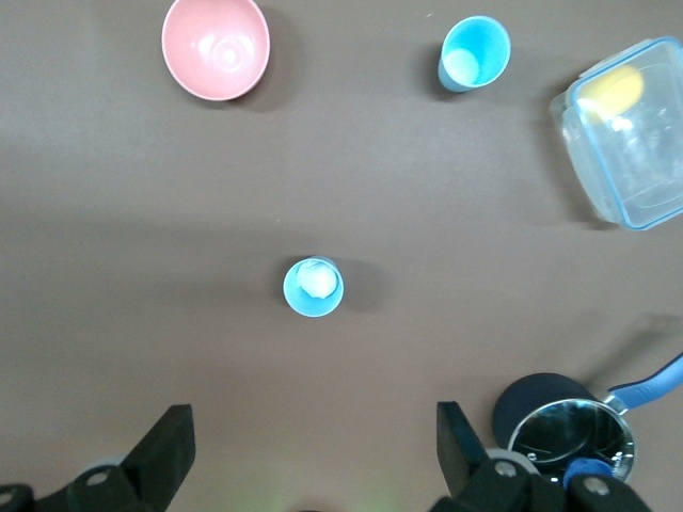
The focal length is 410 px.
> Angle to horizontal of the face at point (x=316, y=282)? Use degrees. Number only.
6
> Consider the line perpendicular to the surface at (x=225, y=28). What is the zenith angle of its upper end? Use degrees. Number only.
17
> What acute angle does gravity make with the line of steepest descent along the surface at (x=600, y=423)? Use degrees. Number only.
60
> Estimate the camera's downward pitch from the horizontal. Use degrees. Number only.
79
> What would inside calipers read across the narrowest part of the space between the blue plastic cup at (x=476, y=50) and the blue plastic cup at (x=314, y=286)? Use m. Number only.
0.27
